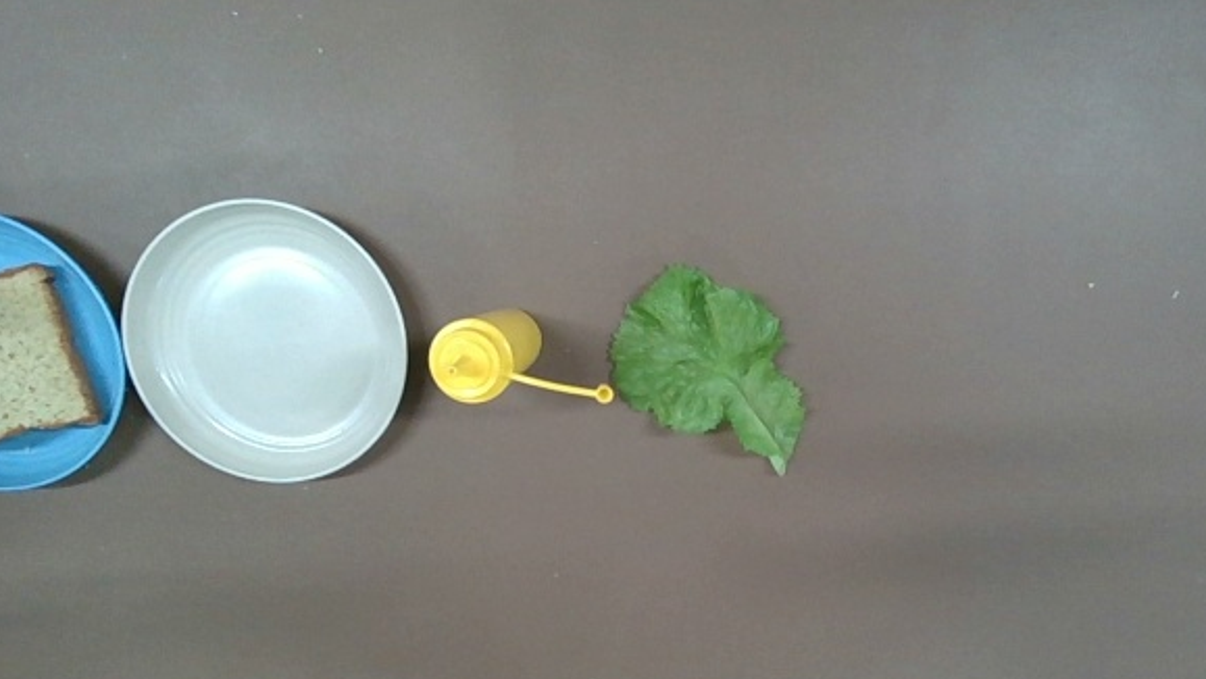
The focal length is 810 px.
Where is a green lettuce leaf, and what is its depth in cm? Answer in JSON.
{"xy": [698, 344], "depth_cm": 58.0}
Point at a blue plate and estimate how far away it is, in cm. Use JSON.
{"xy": [36, 459], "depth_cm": 57.4}
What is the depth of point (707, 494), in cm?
62.1
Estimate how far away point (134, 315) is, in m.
0.556
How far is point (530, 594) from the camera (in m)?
0.638
